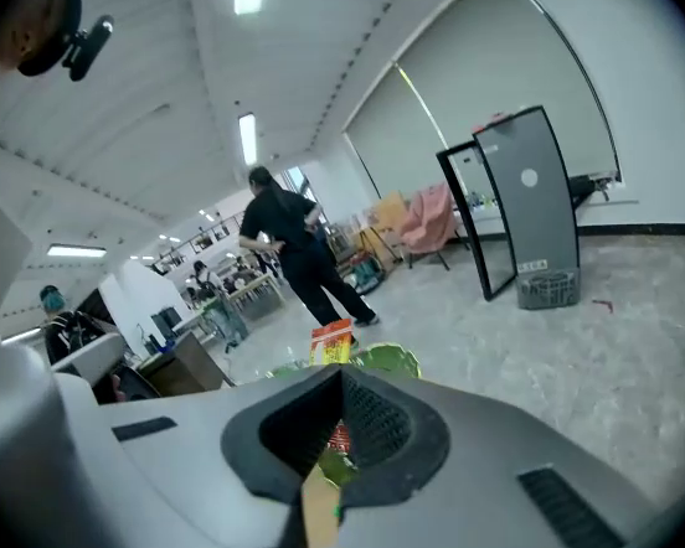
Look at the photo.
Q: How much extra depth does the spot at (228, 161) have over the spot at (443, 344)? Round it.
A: 1.6 m
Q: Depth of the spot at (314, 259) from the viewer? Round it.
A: 1.4 m
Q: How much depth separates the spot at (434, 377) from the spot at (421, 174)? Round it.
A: 1.6 m
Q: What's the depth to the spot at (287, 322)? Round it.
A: 2.8 m
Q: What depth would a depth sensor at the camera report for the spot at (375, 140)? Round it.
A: 2.8 m
